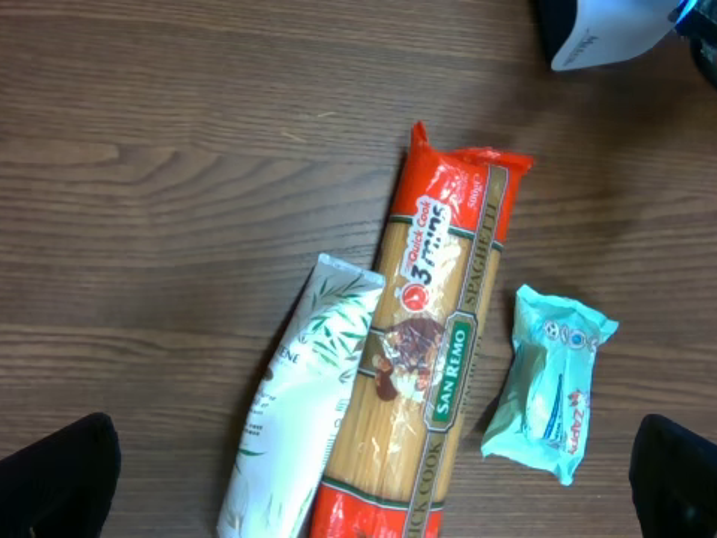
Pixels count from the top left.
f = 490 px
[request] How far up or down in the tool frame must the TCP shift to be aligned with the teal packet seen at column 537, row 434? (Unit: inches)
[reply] The gripper should go 6.2 in down.
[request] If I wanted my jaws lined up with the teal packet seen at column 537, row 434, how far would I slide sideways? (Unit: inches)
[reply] Close to 4.3 in right.
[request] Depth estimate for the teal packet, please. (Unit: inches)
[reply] Close to 12.2 in.
